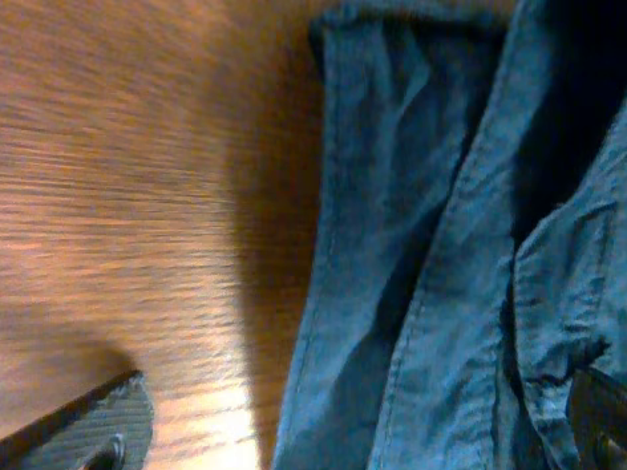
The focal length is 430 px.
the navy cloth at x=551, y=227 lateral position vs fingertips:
Right by 0.060 metres.
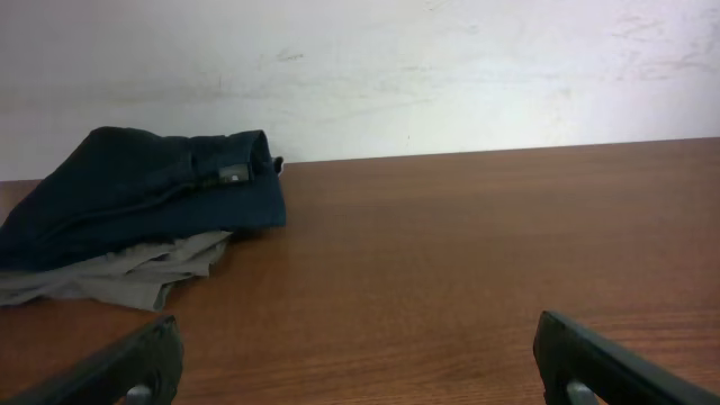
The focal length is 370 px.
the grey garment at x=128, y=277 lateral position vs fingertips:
Left by 0.223 metres.
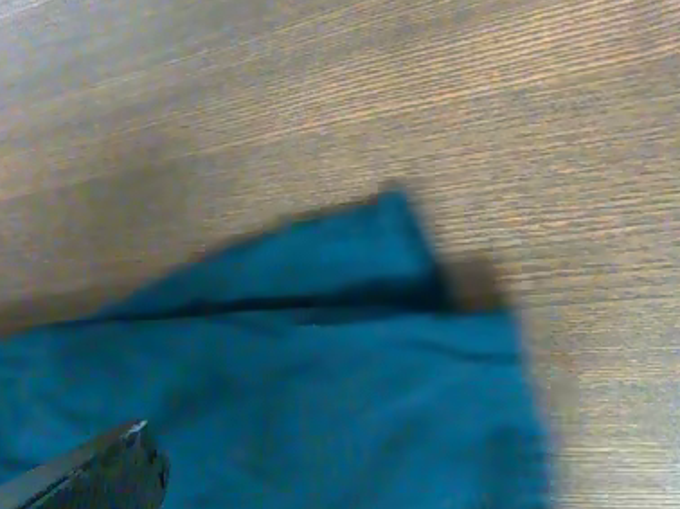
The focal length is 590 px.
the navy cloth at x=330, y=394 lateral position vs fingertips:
Left by 0.053 metres.
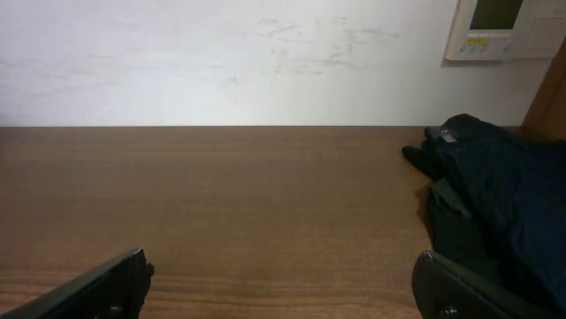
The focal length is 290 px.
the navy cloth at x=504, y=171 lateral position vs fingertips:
Right by 0.292 metres.
